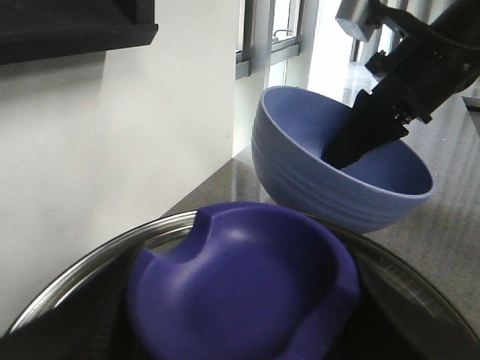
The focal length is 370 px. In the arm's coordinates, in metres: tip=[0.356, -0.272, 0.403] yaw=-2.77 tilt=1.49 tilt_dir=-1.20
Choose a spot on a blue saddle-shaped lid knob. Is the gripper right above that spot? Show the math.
Blue saddle-shaped lid knob: at (240, 285)
Going straight down, the gripper lands at: (239, 270)
Error right in the picture ≈ 0.000 m
Error up in the picture ≈ -0.016 m
Picture right, in the arm's axes = (cos(yaw), sin(yaw)) = (cos(-2.77), sin(-2.77)) = (-0.932, -0.363)
Picture up, in the arm's axes = (-sin(yaw), cos(yaw)) = (0.363, -0.932)
Move = error right · picture right + error up · picture up = 0.000 · (-0.932, -0.363) + (-0.016) · (0.363, -0.932) = (-0.006, 0.015) m
New position = tip + move = (0.356, -0.272) + (-0.006, 0.015) = (0.350, -0.257) m
Distance to move = √((-0.006)² + 0.015²) = 0.016 m
Lined up (within 0.02 m)? 0.016 < 0.02, so yes
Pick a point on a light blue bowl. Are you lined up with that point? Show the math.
Light blue bowl: at (330, 181)
Going straight down, the gripper lands at: (239, 270)
Error right in the picture ≈ 0.062 m
Error up in the picture ≈ 0.125 m
Picture right, in the arm's axes = (cos(yaw), sin(yaw)) = (cos(-2.77), sin(-2.77)) = (-0.932, -0.363)
Picture up, in the arm's axes = (-sin(yaw), cos(yaw)) = (0.363, -0.932)
Move = error right · picture right + error up · picture up = 0.062 · (-0.932, -0.363) + 0.125 · (0.363, -0.932) = (-0.012, -0.139) m
New position = tip + move = (0.356, -0.272) + (-0.012, -0.139) = (0.344, -0.411) m
Distance to move = √((-0.012)² + (-0.139)²) = 0.140 m
Lined up (within 0.02 m)? 0.140 ≥ 0.02, so no
